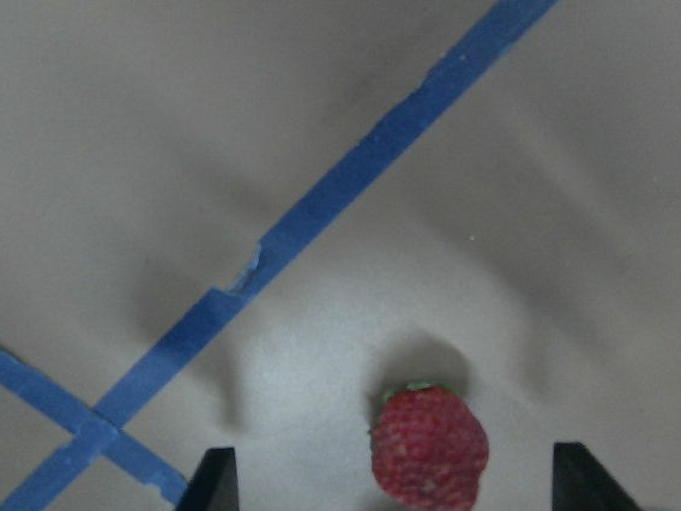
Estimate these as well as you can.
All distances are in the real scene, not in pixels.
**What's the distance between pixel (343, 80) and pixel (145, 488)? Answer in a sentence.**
I get 12.5cm.

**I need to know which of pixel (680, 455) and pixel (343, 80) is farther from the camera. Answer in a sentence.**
Pixel (680, 455) sits farther back.

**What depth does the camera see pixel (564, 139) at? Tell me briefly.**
Estimated at 14.1cm.

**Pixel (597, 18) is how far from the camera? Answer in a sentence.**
That's 13.3cm.

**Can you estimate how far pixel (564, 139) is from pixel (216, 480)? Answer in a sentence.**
I get 11.9cm.

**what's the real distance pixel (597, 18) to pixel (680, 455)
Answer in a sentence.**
It comes to 13.6cm.

